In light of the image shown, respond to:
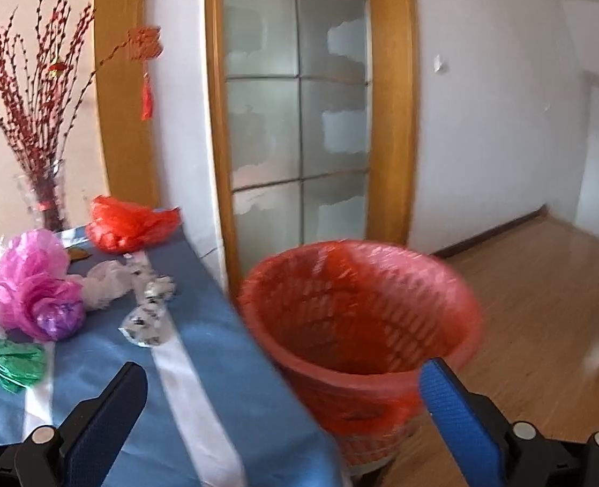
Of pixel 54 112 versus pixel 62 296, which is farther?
pixel 54 112

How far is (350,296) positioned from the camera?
19.80 inches

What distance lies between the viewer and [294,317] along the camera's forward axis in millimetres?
466

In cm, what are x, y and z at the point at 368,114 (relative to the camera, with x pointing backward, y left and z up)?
(-169.5, -38.0, 70.9)

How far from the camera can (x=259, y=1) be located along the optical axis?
3.851ft

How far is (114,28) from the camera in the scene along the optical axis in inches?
28.32

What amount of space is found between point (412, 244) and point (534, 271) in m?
1.032

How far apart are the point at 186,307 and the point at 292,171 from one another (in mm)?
1331

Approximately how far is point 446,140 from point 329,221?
82.3 centimetres

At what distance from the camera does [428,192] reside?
1744 millimetres

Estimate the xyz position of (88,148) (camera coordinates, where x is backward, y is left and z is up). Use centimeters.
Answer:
(-82.8, 63.5, 30.3)

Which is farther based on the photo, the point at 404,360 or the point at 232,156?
the point at 232,156

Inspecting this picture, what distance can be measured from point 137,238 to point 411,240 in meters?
1.615

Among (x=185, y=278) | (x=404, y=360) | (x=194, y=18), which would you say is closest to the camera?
(x=185, y=278)

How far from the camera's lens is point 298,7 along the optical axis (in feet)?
4.176

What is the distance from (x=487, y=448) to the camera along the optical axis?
0.197 feet

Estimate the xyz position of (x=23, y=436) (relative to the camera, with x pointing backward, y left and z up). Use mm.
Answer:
(-151, 210, -143)

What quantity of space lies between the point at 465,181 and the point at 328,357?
1.815 metres

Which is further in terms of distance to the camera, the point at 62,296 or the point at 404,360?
the point at 404,360

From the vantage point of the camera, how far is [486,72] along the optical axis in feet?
5.571

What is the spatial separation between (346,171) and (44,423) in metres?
1.739

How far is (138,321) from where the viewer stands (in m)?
0.276

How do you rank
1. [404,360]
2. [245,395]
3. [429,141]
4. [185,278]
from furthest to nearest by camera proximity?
[429,141] > [404,360] > [185,278] > [245,395]
